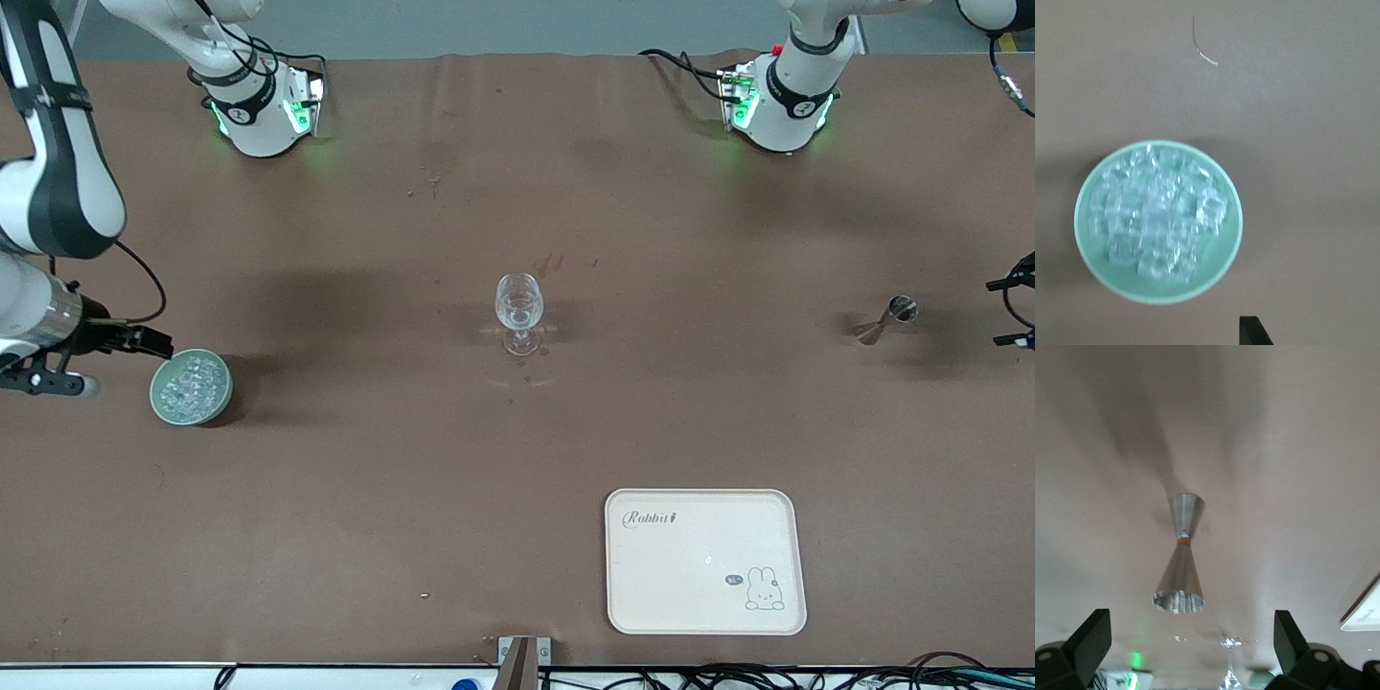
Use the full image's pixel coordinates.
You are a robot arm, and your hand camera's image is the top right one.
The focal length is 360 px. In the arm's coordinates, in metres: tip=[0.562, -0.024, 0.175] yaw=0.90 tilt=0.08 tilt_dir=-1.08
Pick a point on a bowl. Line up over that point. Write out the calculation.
Bowl: pixel (1091, 252)
Going straight down, the gripper lands at: (1148, 230)
Gap right in the image ≈ -0.048 m
Gap up in the image ≈ -0.015 m
Image right, in the arm's axes = (cos(yaw), sin(yaw)) = (cos(0.90), sin(0.90)) = (0.622, 0.783)
Image up, in the arm's axes = (-sin(yaw), cos(yaw)) = (-0.783, 0.622)
Move = gap right × image right + gap up × image up = -0.048 × (0.622, 0.783) + (-0.015) × (-0.783, 0.622) = (-0.018, -0.047) m
Target = tip + move = (0.562, -0.024) + (-0.018, -0.047) = (0.544, -0.071) m
Distance to move = √((-0.018)² + (-0.047)²) = 0.050 m
Lined up before the move (within 0.02 m)? 0.050 ≥ 0.02, so no
